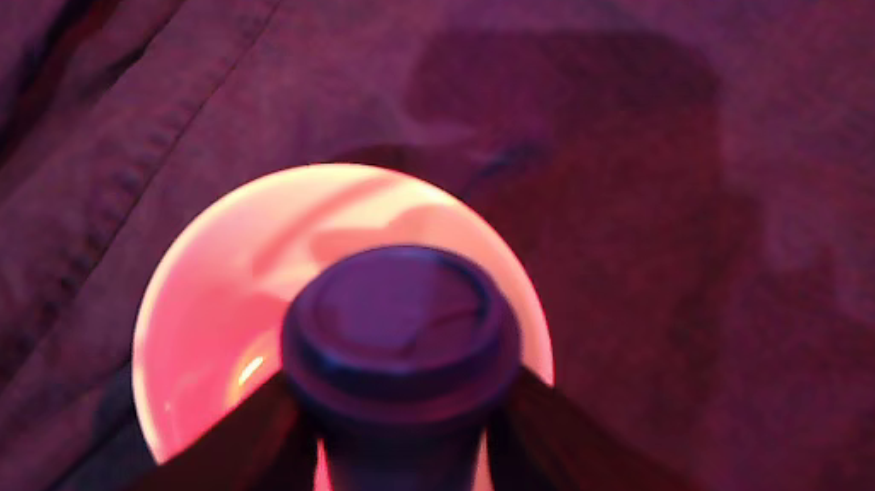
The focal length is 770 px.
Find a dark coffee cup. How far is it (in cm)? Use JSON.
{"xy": [401, 338], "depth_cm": 9.8}
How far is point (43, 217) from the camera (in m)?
0.21
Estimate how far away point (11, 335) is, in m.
0.19
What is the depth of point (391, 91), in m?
0.24
